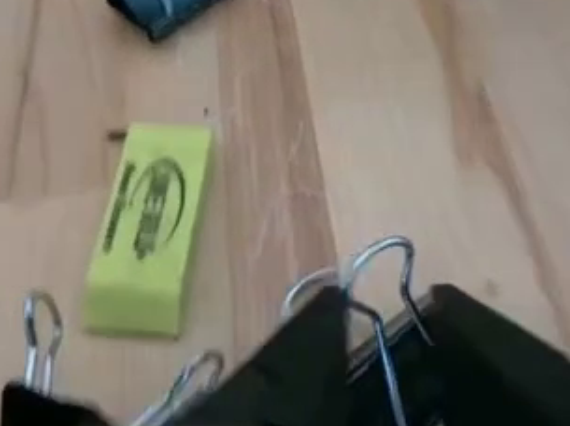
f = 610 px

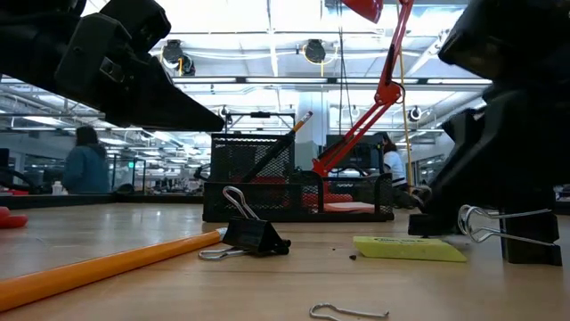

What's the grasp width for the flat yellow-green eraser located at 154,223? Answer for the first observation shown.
0.020 meters.

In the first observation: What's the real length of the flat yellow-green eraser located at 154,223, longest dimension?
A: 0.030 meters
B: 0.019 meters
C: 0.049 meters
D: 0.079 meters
C

